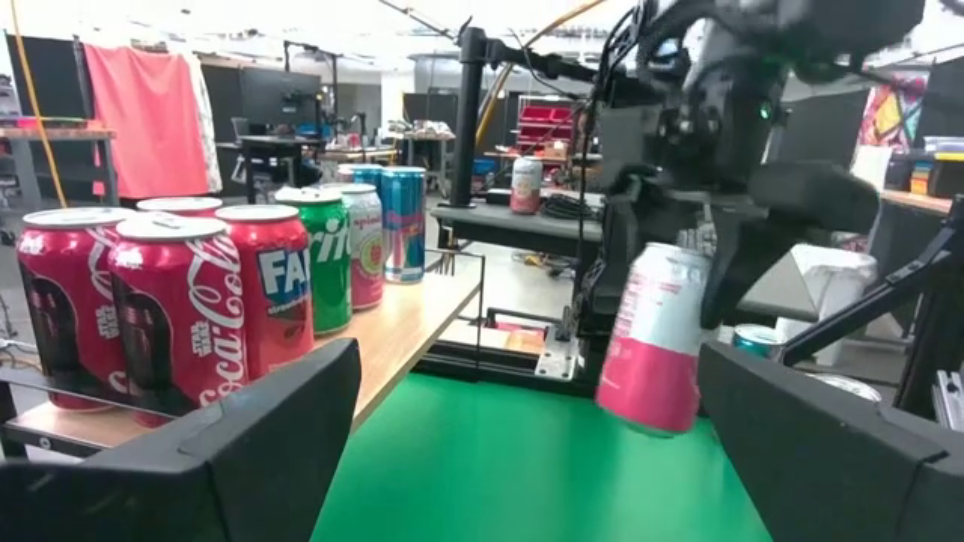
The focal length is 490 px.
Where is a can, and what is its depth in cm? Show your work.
Position in the image: (654, 341)
Opposite edges: (640, 423), (688, 250)
Size in the image = √((688 − 640)² + (423 − 250)²) = 180 px
Physical size ≈ 11.4 cm
Distance from the camera = focal length × physical size / size in the image = 490 × 11.4 / 180 = 31.0 cm
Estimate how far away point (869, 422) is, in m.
0.07
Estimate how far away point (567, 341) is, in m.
0.75
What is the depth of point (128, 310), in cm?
26.3
